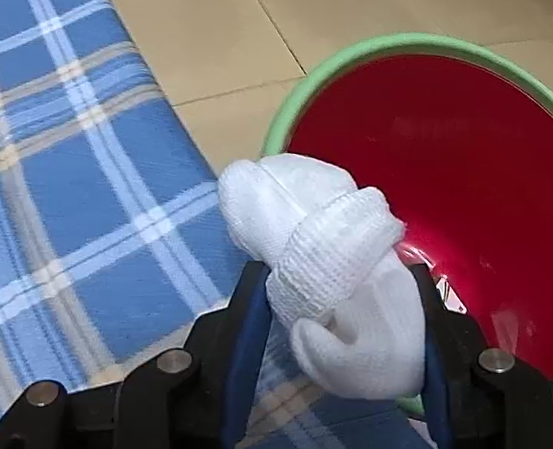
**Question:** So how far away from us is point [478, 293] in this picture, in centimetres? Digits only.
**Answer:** 43.2

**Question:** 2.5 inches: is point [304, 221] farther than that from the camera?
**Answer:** yes

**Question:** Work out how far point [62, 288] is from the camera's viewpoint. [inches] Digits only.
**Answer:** 6.4

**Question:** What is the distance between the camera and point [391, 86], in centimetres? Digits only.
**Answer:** 30.1

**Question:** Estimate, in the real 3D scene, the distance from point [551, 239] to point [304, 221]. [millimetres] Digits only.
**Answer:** 292

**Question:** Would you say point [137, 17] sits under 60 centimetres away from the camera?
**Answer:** no

